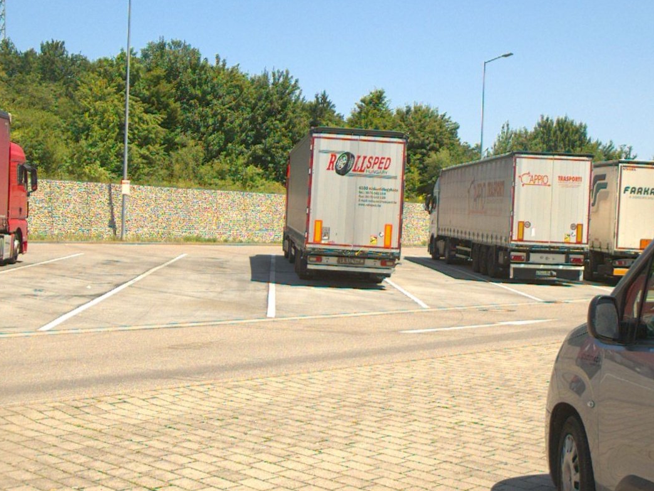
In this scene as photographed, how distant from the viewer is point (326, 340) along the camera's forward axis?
1469 cm

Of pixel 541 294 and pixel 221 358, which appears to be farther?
pixel 541 294

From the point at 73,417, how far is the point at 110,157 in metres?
44.5

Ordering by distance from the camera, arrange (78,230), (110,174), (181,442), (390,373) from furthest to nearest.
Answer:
(110,174) → (78,230) → (390,373) → (181,442)

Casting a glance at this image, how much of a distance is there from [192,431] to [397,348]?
6.77 m

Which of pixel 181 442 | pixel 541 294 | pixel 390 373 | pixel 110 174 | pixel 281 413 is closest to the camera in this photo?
pixel 181 442

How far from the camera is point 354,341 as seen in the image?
570 inches

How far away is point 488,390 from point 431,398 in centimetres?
81

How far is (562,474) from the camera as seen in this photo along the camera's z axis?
19.0 feet

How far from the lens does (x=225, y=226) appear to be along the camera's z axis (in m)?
53.3

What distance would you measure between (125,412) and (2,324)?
868cm

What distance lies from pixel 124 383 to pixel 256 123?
5117cm

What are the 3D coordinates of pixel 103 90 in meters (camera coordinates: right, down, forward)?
(-11.53, -7.64, 51.82)

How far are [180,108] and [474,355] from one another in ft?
151

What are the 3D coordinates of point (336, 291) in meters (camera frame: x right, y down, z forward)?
(0.24, 1.11, 26.05)

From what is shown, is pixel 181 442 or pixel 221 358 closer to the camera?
pixel 181 442

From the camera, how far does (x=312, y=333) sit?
51.4ft

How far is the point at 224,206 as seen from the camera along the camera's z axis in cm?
5344

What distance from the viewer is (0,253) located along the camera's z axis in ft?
90.0

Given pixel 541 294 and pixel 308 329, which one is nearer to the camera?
pixel 308 329

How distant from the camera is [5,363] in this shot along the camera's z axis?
11.5 m

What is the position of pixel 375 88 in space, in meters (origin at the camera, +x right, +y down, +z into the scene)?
(3.37, -10.41, 70.52)

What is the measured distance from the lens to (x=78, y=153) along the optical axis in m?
49.6
